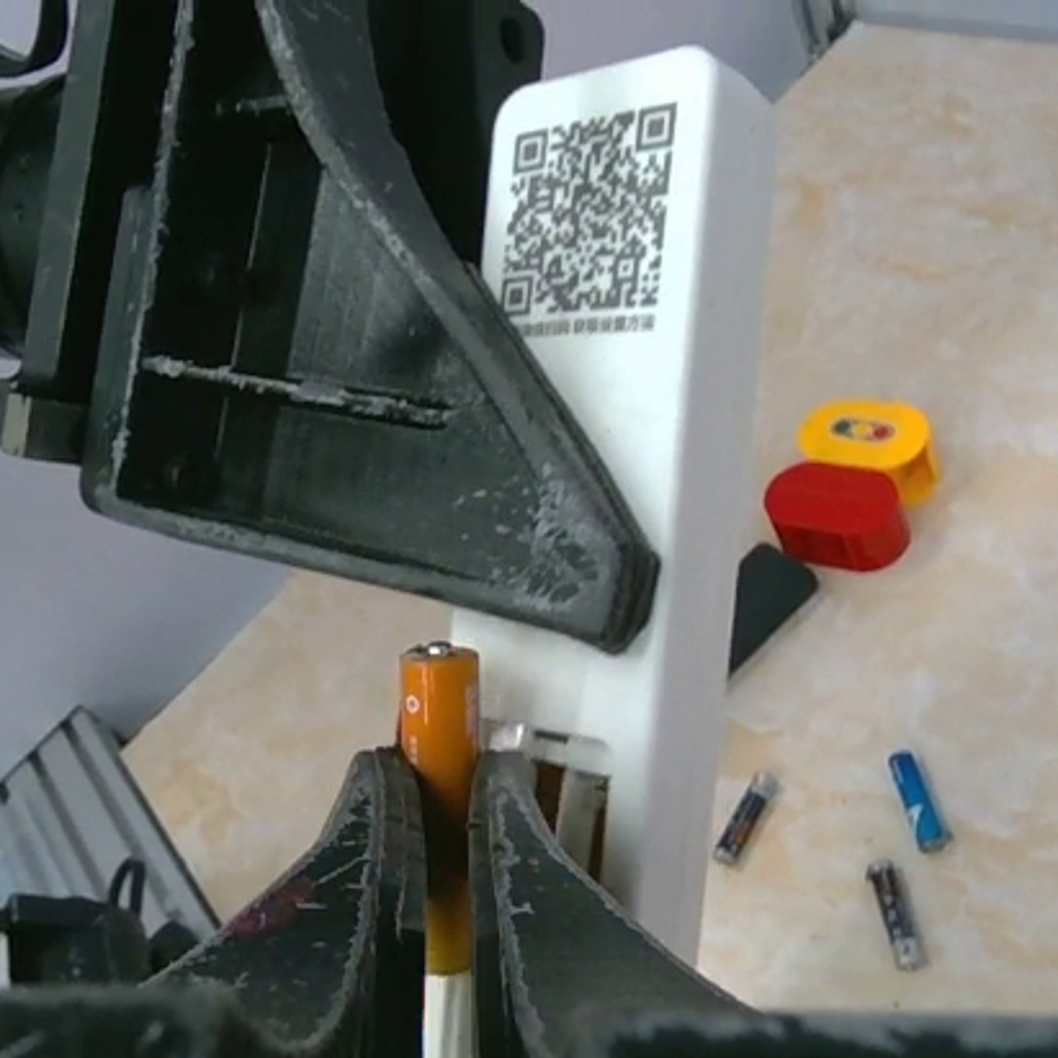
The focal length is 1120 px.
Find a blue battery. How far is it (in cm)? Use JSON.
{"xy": [922, 812], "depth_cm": 43.8}
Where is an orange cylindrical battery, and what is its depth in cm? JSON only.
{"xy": [436, 719], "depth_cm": 13.6}
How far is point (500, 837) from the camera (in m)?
0.11
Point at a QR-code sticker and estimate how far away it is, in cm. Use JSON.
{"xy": [588, 166], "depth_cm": 14.4}
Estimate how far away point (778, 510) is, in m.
0.53
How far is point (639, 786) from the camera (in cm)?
13.8
